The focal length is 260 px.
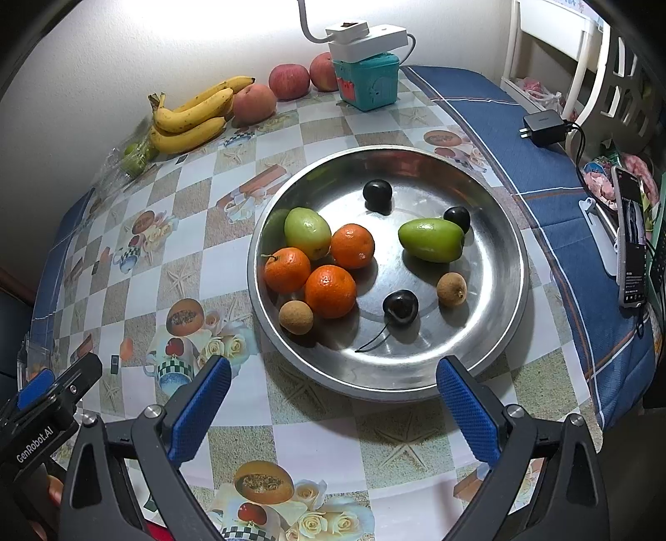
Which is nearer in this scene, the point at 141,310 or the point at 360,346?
the point at 360,346

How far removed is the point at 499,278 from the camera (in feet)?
0.608

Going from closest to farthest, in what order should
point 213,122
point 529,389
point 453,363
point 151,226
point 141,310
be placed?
point 453,363, point 529,389, point 141,310, point 151,226, point 213,122

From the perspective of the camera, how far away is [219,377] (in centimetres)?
9.5

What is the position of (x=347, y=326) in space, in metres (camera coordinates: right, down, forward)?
(0.013, 0.032, 0.204)

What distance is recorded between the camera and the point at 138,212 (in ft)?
1.043

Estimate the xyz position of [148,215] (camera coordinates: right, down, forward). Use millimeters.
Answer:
(-282, -109, 309)

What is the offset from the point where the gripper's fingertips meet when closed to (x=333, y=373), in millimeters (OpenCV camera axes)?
(0, 23, 36)

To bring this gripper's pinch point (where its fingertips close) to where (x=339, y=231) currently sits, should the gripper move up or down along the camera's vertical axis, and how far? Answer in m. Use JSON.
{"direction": "up", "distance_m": 0.081}

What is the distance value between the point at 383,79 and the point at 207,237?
1.054ft

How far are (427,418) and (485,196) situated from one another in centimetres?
20.1

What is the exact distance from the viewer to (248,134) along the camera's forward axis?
33.3 cm

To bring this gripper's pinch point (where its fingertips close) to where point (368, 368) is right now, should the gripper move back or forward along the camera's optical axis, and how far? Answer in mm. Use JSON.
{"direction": "forward", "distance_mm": 53}

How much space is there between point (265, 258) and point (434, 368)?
161 mm

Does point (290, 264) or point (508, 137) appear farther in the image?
point (508, 137)

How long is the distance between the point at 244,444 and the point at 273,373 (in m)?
0.070

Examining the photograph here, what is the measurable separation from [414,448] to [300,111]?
17.87 inches

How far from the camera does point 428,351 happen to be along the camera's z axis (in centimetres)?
18.5

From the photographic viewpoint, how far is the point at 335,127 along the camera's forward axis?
30.3 centimetres

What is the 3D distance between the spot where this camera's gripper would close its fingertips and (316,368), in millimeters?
41

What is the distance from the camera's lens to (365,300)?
0.687ft

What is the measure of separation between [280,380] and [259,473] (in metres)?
0.085

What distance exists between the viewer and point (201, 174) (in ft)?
1.033

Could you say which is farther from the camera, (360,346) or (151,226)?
(151,226)

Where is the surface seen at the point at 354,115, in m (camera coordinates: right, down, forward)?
(0.034, -0.250, 0.312)

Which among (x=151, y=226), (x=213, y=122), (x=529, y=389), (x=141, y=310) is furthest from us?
(x=213, y=122)

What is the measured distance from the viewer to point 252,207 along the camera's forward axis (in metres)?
0.270
